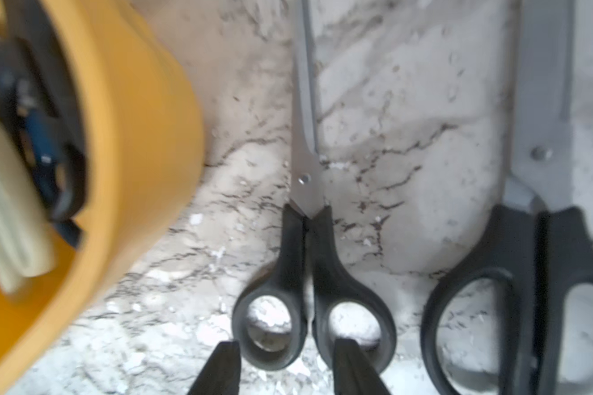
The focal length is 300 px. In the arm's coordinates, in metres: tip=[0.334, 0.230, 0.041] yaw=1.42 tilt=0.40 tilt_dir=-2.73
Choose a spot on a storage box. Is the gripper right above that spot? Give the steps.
Storage box: pixel (134, 156)
Spot straight below the gripper: (293, 319)
Gap right in the image ≈ -0.027 m
Gap up in the image ≈ 0.061 m
Image right, in the arm's axes = (cos(yaw), sin(yaw)) = (cos(1.42), sin(1.42)) = (0.150, 0.989)
Image up, in the arm's axes = (-sin(yaw), cos(yaw)) = (-0.989, 0.150)
Move = gap right · image right + gap up · image up = -0.027 · (0.150, 0.989) + 0.061 · (-0.989, 0.150) = (-0.064, -0.018) m
Goal = tip + move = (0.334, 0.230) + (-0.064, -0.018) = (0.270, 0.212) m
Distance to move = √((-0.064)² + (-0.018)²) = 0.066 m
Lined up (within 0.02 m)? 0.066 ≥ 0.02, so no
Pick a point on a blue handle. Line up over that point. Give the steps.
Blue handle: pixel (46, 146)
Spot straight below the gripper: (293, 319)
Gap right in the image ≈ -0.095 m
Gap up in the image ≈ 0.062 m
Image right, in the arm's axes = (cos(yaw), sin(yaw)) = (cos(1.42), sin(1.42)) = (0.150, 0.989)
Image up, in the arm's axes = (-sin(yaw), cos(yaw)) = (-0.989, 0.150)
Move = gap right · image right + gap up · image up = -0.095 · (0.150, 0.989) + 0.062 · (-0.989, 0.150) = (-0.076, -0.085) m
Goal = tip + move = (0.334, 0.230) + (-0.076, -0.085) = (0.258, 0.145) m
Distance to move = √((-0.076)² + (-0.085)²) = 0.114 m
Already lined up (within 0.02 m)? 0.114 ≥ 0.02, so no
